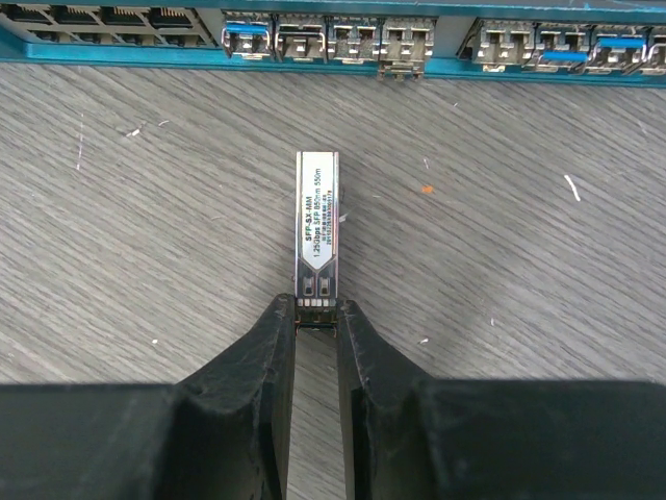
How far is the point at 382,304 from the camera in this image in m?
0.15

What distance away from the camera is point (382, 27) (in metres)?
0.12

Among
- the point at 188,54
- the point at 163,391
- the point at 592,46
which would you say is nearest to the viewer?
the point at 163,391

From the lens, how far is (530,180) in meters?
0.15

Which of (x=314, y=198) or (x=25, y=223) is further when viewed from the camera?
(x=25, y=223)

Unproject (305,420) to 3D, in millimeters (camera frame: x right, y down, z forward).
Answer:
(-9, 58, 153)

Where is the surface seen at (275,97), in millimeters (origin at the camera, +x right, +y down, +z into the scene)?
(-19, -51, 152)

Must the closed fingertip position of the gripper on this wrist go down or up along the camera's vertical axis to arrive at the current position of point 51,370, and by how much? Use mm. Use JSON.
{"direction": "down", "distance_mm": 23}

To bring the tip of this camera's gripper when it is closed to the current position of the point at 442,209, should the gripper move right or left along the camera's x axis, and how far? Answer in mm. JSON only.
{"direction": "right", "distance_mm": 42}

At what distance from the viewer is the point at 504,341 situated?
15.0 cm

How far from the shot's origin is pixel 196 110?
0.15 metres

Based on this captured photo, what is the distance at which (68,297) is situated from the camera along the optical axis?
0.15 meters

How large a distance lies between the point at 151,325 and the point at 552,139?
0.15 m

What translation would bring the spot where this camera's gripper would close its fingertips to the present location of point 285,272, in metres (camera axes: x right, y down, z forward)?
(-0.011, -0.012, 0.003)

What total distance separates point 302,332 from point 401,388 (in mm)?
78

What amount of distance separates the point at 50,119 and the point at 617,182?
0.19 metres

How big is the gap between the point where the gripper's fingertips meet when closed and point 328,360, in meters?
0.02

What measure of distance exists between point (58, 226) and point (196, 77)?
71 mm

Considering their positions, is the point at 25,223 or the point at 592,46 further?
the point at 25,223

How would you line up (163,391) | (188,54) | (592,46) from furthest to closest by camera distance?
(188,54)
(592,46)
(163,391)

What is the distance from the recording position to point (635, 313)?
149 mm

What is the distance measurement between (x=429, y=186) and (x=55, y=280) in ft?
0.44

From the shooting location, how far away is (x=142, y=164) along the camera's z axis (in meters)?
0.15

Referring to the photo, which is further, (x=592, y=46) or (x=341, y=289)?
(x=341, y=289)

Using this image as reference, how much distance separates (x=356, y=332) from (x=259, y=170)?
70 mm

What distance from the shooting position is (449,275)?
15.1 centimetres

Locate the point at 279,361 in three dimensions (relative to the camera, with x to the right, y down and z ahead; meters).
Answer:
(-0.011, 0.023, 0.092)
